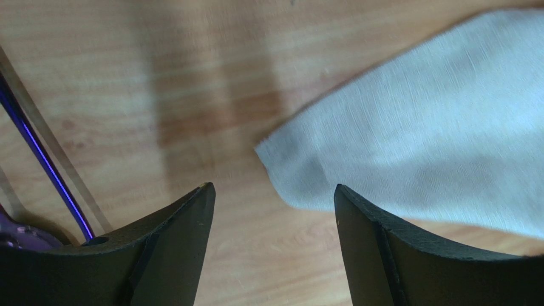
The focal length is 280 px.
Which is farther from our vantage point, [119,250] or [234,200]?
[234,200]

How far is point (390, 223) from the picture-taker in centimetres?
9.2

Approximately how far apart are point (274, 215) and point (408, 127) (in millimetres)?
101

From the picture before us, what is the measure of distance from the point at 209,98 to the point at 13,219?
123 millimetres

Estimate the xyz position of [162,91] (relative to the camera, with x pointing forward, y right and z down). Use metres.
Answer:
(0.135, -0.056, -0.032)

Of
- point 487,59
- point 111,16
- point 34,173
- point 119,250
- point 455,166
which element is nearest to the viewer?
point 119,250

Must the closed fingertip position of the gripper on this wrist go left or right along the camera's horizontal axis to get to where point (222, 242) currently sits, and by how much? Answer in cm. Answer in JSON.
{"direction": "left", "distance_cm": 3.5}

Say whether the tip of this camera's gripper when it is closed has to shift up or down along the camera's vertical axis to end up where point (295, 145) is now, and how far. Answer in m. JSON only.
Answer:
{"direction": "up", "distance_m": 0.025}

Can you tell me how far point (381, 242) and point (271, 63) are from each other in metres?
0.10

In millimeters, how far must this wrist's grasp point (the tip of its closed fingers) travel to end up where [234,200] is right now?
33

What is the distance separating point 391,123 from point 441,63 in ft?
0.14

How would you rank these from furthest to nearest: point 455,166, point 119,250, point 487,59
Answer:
1. point 455,166
2. point 487,59
3. point 119,250

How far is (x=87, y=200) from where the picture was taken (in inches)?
5.96

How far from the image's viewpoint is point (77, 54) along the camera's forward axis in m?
0.12

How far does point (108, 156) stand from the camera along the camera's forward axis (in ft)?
0.47

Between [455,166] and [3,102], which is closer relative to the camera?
[3,102]

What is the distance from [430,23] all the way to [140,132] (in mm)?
164

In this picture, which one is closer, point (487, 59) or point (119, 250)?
point (119, 250)

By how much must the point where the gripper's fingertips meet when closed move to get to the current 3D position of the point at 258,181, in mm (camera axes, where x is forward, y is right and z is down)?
(18, -10, -4)

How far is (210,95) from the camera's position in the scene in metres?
0.14

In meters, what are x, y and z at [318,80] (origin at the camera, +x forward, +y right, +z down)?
(0.148, 0.023, -0.040)

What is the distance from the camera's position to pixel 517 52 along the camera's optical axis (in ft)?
0.54

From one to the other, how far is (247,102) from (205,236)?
7.1cm

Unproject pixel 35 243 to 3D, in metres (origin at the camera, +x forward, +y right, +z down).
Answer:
(0.145, -0.127, 0.047)

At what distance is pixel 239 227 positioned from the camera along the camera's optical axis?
0.18 m

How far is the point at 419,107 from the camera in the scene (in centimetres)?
16.7

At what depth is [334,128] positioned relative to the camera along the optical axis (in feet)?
0.53
